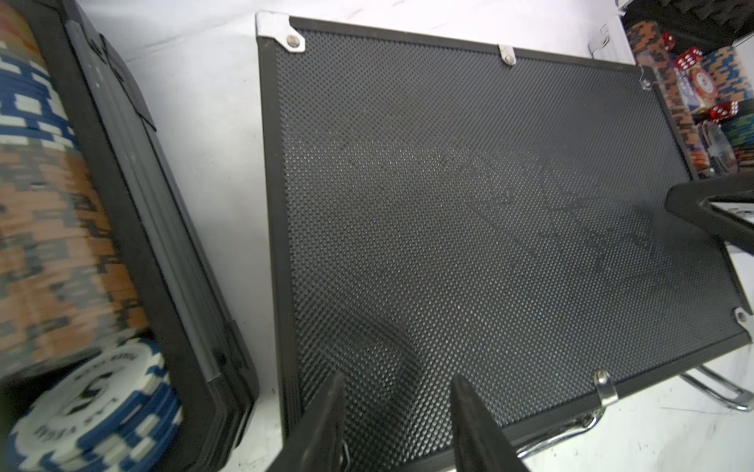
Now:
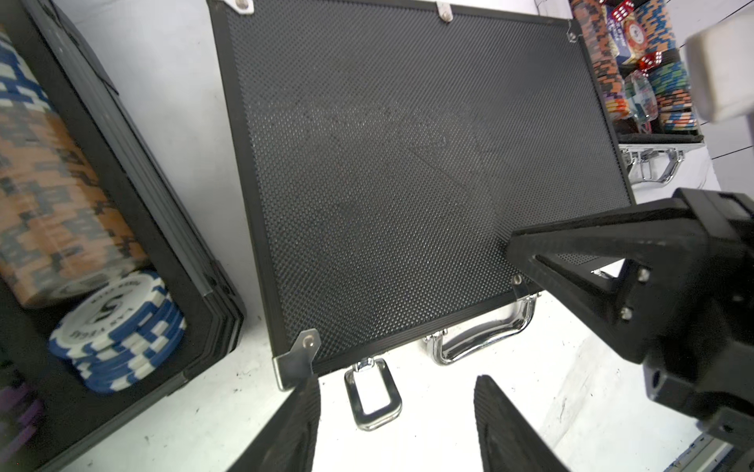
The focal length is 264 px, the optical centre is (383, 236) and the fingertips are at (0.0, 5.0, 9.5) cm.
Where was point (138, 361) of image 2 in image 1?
out of view
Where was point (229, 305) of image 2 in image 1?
[238, 389]
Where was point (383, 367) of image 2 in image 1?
out of view
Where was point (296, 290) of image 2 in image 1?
[322, 382]
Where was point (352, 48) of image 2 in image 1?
[406, 91]
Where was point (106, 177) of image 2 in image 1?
[119, 226]
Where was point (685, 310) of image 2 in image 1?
out of view
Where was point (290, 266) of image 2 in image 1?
[318, 349]
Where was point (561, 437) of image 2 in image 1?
out of view
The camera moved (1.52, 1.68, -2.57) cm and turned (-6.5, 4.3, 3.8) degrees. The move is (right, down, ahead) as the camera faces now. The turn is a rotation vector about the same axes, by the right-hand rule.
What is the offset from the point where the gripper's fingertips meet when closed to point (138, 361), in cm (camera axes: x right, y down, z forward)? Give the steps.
Match in image 1: out of view, so can't triangulate
Depth ≈ 10.6 cm
Right of the camera ≈ -9.9 cm
Down from the camera ≈ 4.7 cm
From the fingertips = (right, down, depth) - fingertips = (-9.9, 4.7, 10.6) - (0.0, 5.0, 9.5) = (-9.9, -0.3, 1.1) cm
Is that point where the fingertips would close? no
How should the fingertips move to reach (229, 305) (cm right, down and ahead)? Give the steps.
Match in image 1: (238, 389)
Lens distortion: small
Without the rotation = (238, 389) rotated by (6.5, -4.3, -3.8) degrees = (230, 366)
Shift in y = 366 - 305 = 61 px
Pixels from centre = 366 - 236 = 130 px
Depth = (focal length * move down - pixels from centre * move ahead) / shift = (264 * 1.68 - 130 * (-2.57)) / 61 = (443.52 - (-334.1)) / 61 = 777.62 / 61 = 12.7 cm
Right of the camera ≈ -7.4 cm
Down from the camera ≈ 3.1 cm
From the fingertips = (right, down, depth) - fingertips = (-7.4, 3.1, 12.7) - (0.0, 5.0, 9.5) = (-7.4, -1.9, 3.2) cm
Is that point where the fingertips would close? no
